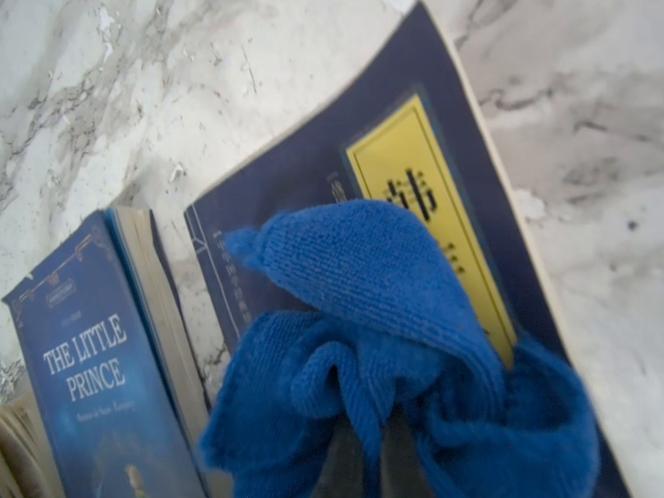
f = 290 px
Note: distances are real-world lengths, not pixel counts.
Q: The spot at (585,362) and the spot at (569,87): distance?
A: About 78 mm
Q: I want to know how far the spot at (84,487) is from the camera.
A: About 196 mm
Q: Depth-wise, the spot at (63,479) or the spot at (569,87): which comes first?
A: The spot at (569,87)
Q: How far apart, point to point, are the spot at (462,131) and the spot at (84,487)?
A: About 279 mm
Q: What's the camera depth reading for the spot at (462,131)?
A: About 79 mm
